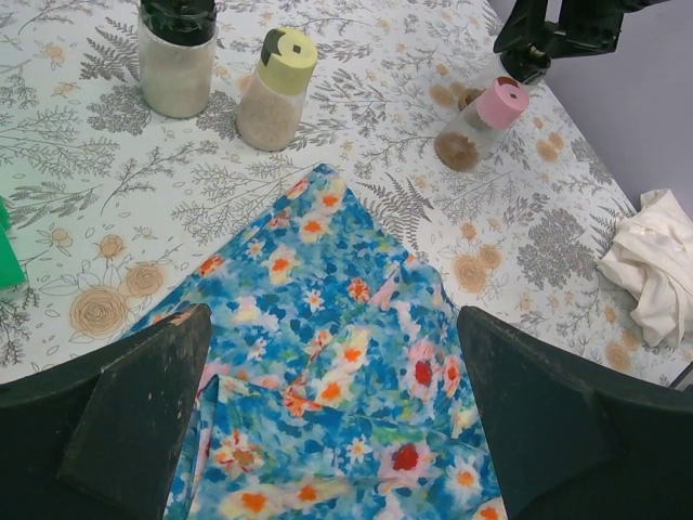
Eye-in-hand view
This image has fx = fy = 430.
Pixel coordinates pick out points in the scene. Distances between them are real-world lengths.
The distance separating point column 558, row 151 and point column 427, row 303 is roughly 39 cm.
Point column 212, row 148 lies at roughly 42 cm from the camera.
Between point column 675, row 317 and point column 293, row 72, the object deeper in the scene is point column 675, row 317.
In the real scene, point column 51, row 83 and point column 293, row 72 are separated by 23 cm, point to point.
